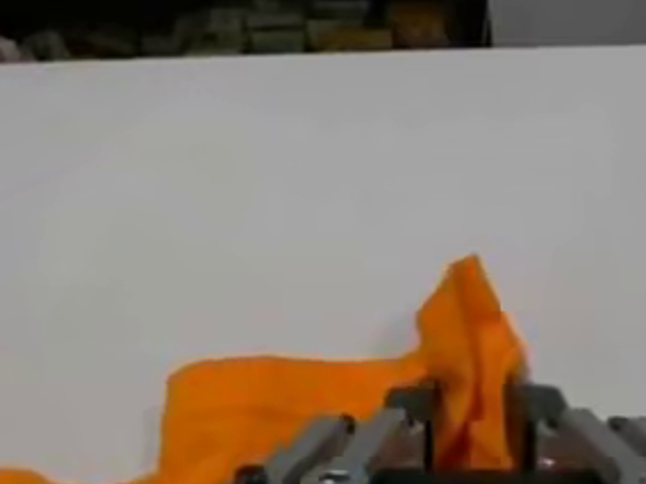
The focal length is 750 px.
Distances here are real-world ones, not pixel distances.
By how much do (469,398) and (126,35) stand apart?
1.866m

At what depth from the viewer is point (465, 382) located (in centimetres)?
23.1

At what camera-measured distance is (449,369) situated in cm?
22.7

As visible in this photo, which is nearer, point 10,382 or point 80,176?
point 10,382

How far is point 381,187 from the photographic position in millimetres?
297

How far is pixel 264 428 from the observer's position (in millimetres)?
235

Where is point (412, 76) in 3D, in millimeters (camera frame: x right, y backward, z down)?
(44, -353, -79)

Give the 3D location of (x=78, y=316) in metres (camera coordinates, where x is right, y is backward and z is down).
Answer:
(-0.086, -0.283, 0.027)

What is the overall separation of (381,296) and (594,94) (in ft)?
0.461

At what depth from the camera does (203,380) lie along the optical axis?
24.3 cm

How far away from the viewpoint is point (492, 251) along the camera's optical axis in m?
0.258

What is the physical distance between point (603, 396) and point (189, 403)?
0.125 m

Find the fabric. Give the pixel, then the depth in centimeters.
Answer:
(474, 412), 23.3 centimeters

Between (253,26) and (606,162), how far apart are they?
5.354 feet

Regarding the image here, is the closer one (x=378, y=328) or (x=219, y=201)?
(x=378, y=328)

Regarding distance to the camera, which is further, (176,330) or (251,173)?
(251,173)

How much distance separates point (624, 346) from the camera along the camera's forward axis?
21.6 centimetres

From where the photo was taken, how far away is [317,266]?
273mm
